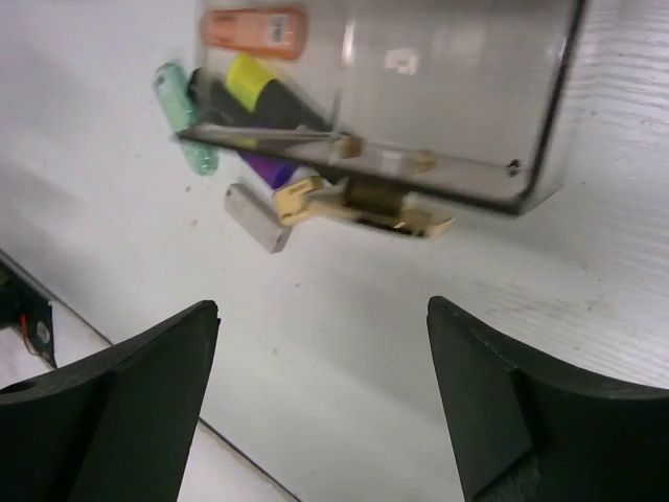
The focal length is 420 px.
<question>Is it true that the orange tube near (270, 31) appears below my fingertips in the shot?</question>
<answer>no</answer>
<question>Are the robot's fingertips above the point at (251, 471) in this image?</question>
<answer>yes</answer>
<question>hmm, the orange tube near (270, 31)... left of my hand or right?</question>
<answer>left</answer>
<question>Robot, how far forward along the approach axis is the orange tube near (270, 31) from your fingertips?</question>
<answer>16.9 cm</answer>
